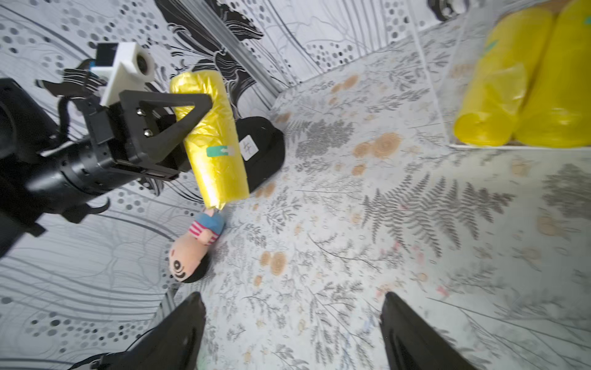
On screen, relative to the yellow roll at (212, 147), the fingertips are lower.
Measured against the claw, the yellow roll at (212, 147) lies left.
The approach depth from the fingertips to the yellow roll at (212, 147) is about 137mm.
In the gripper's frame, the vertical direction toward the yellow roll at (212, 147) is up.
